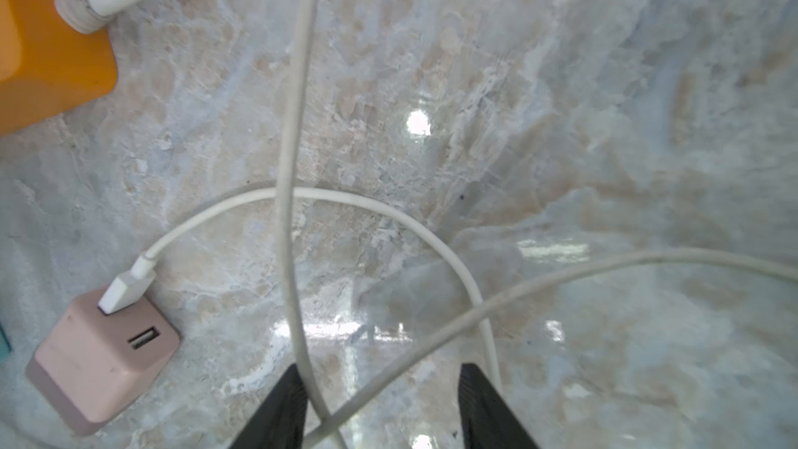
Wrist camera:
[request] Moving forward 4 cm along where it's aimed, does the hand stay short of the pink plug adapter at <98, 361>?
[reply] No.
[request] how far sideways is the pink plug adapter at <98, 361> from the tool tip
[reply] 11.5 cm left.
